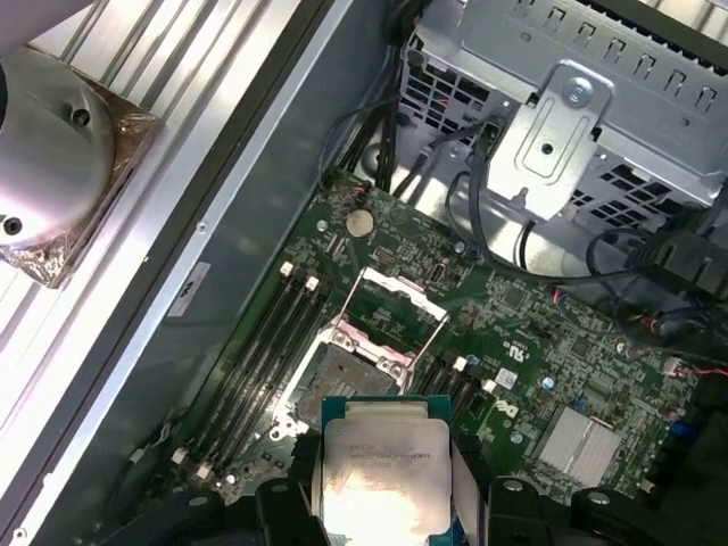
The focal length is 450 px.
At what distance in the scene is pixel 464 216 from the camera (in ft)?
1.116

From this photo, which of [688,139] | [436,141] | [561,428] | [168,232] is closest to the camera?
[168,232]

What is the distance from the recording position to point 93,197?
343 millimetres

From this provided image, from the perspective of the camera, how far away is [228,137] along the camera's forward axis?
182 millimetres

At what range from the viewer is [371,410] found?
0.515 feet

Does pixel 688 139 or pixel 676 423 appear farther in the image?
pixel 676 423

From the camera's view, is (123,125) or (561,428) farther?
(123,125)

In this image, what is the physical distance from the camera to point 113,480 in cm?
26.4

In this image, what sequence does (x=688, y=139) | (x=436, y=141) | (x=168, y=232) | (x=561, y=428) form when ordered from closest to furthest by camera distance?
1. (x=168, y=232)
2. (x=688, y=139)
3. (x=561, y=428)
4. (x=436, y=141)

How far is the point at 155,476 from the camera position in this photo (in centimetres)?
31.8

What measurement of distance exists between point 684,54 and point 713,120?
0.136 ft

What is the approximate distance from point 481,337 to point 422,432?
0.598ft

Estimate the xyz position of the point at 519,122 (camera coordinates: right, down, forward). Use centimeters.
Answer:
(8.8, -8.6, 24.9)

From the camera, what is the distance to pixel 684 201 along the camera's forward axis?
256 mm

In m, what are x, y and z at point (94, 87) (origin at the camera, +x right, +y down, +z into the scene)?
(-0.211, -0.151, 0.354)

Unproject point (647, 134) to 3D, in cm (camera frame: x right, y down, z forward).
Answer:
(15.9, -8.0, 24.8)

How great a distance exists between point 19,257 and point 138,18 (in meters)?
0.216

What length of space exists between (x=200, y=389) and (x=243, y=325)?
5.6 cm

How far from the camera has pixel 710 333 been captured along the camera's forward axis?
30.6 cm

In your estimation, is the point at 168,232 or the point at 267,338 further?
the point at 267,338

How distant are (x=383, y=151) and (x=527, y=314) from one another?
0.522ft

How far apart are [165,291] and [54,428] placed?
6.8 cm

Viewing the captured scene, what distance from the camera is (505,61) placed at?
0.253 m
